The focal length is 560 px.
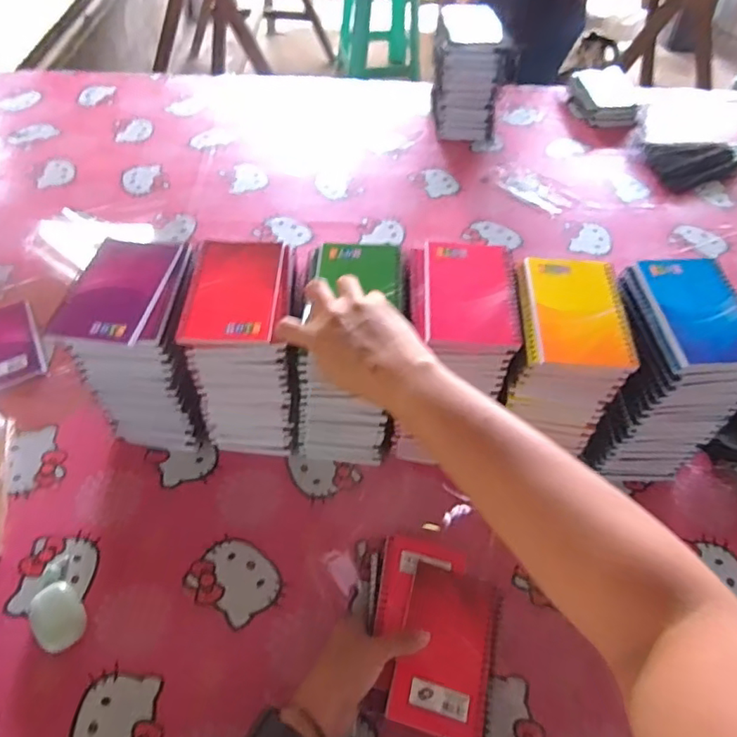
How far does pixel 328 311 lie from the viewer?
1.414ft

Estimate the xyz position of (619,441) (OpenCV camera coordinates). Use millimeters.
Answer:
(254, 74, 568)

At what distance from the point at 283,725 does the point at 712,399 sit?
45.4 centimetres

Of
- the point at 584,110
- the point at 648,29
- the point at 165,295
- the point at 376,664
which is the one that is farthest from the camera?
the point at 648,29

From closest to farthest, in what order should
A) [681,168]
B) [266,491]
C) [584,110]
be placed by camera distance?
[266,491] → [681,168] → [584,110]

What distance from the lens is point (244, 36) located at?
219.6cm

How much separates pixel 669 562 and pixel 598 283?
0.310m

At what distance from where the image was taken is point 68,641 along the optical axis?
0.493m

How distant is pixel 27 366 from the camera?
678mm

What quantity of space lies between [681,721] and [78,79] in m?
1.374

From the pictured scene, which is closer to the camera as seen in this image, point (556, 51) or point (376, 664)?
point (376, 664)

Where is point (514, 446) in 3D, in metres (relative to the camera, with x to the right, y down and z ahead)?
(0.089, 0.048, 0.342)

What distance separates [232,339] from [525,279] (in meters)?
0.280

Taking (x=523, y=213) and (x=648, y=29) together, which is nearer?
(x=523, y=213)

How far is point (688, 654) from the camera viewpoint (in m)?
0.257

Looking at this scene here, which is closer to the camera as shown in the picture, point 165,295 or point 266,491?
point 165,295

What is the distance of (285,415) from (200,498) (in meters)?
0.133

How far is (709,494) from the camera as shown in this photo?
0.603 metres

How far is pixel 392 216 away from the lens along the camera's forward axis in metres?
0.881

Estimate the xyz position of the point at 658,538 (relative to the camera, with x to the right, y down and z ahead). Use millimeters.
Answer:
(155, 91, 300)

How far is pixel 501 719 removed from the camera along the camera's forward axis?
47.8cm

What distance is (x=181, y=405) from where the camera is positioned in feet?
1.871

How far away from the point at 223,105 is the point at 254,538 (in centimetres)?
86.5
